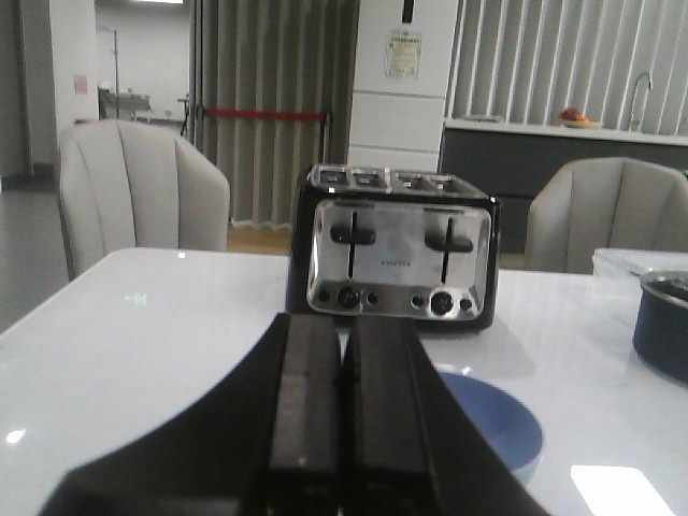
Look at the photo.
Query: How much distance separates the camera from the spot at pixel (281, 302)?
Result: Approx. 72.9 cm
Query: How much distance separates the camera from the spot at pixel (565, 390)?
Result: Approx. 55.6 cm
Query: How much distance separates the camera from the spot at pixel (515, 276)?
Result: Approx. 92.0 cm
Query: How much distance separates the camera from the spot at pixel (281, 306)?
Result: Approx. 71.7 cm
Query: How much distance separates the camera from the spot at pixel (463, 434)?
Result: Approx. 7.9 cm
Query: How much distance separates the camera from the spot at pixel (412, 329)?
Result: Approx. 11.2 cm
